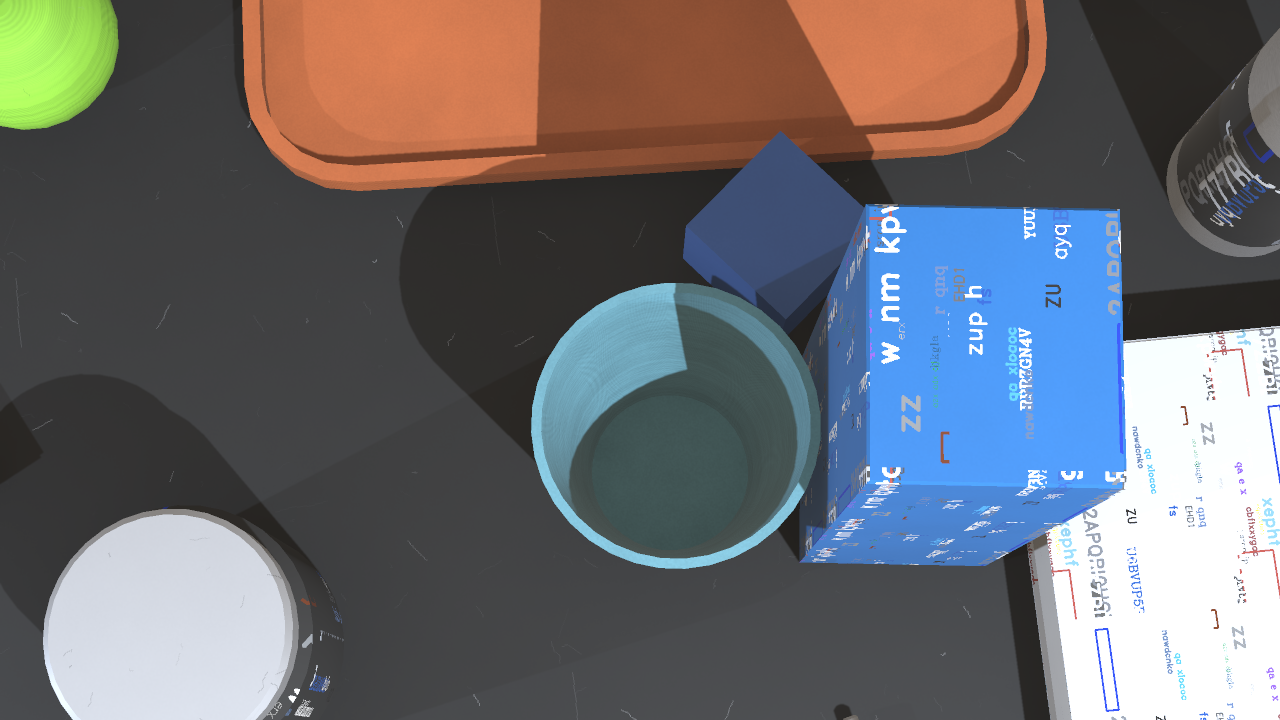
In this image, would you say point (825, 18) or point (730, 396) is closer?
point (730, 396)

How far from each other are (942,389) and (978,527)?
3.87 inches

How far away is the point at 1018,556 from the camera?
0.718 metres

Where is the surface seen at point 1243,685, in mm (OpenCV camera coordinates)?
(198, 107, 676)

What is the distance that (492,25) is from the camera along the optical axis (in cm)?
75.1

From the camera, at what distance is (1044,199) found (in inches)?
29.24

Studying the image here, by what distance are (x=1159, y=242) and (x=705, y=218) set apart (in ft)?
0.561

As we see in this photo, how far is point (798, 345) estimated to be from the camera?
2.402 ft

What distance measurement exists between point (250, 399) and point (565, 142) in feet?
0.476

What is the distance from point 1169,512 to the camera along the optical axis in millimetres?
686

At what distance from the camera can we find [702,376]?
2.287ft

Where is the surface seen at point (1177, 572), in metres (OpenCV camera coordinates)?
(0.178, 0.070, 0.682)

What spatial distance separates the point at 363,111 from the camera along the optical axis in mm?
745

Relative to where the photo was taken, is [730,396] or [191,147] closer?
[730,396]

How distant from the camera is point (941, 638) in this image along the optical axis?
0.713 metres

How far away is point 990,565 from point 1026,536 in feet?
0.324
